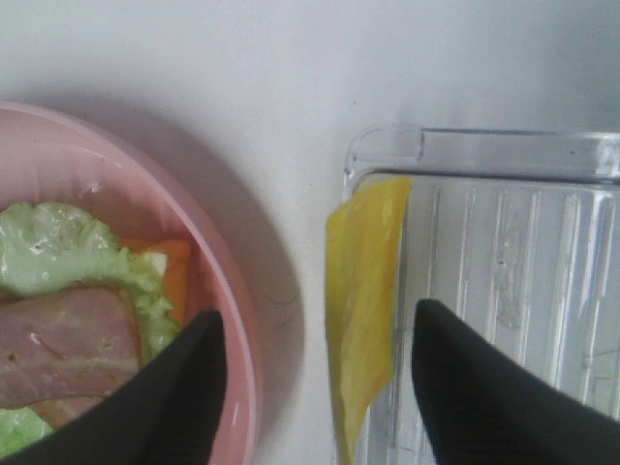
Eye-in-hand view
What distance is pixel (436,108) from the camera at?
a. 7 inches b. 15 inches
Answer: a
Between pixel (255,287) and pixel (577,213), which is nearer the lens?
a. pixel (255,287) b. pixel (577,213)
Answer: b
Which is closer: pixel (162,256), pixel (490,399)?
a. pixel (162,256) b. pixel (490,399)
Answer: b
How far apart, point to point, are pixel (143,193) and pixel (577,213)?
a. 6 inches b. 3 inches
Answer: a
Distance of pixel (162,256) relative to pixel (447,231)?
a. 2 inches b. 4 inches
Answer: b
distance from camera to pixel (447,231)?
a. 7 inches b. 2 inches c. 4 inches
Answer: a
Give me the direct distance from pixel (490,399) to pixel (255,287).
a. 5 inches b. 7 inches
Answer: a
